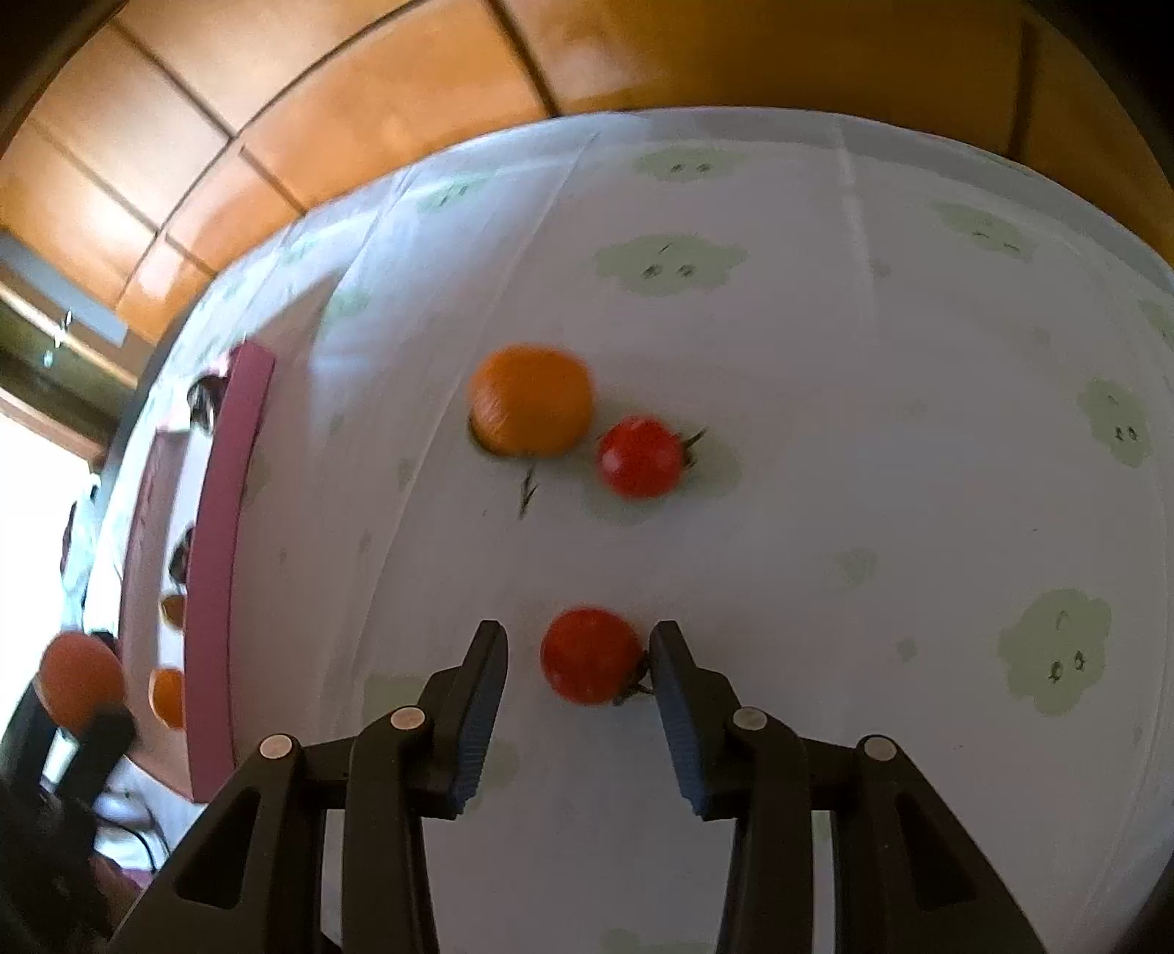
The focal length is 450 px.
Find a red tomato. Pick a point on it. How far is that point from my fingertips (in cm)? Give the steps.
Where the fingertips would meet: pixel (581, 636), depth: about 12.9 cm
Red tomato: pixel (593, 654), depth: about 11.9 cm
Forward = object depth - fingertip depth = 11.9 - 12.9 = -1.0 cm
Right of the fingertips: about 0.3 cm
Down from the fingertips: about 0.2 cm
Straight-line distance = sqrt(forward^2 + right^2 + down^2) = sqrt((-1.0)^2 + 0.3^2 + 0.2^2) = 1.1 cm
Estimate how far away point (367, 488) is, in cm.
18.4
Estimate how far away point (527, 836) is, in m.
0.118
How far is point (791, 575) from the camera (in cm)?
12.3
